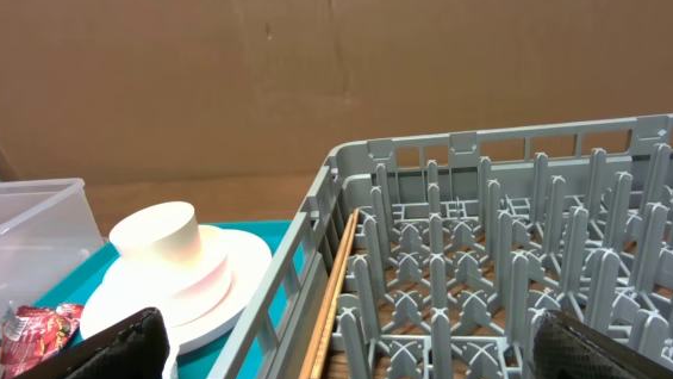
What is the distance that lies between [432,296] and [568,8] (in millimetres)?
410

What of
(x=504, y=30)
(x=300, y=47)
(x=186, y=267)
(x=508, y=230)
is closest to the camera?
(x=508, y=230)

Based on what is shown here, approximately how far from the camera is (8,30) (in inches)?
26.83

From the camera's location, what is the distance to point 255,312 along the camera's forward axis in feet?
0.740

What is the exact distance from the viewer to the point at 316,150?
25.32 inches

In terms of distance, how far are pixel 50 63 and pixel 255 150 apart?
0.398m

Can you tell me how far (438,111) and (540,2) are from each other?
0.606ft

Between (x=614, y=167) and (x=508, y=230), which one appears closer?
(x=508, y=230)

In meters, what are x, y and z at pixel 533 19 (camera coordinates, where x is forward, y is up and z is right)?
(0.487, 0.220, 0.255)

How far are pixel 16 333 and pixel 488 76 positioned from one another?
0.603m

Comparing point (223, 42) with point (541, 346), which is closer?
point (541, 346)

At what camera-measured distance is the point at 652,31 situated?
463 mm

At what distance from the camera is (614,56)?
485mm

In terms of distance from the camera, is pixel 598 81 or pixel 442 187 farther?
pixel 598 81

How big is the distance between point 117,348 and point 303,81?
553mm

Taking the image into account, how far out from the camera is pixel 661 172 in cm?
35.6

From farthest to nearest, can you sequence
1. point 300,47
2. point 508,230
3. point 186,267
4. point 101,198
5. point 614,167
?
point 101,198
point 300,47
point 614,167
point 186,267
point 508,230

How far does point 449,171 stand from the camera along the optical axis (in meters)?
0.446

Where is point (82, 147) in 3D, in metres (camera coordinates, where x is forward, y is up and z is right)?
(0.765, 0.083, -0.494)

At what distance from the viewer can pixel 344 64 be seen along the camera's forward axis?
1.865ft

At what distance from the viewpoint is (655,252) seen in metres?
0.287

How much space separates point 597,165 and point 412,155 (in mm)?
190

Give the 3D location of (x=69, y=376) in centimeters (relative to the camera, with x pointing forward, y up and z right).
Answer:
(6.5, -3.1, -4.4)
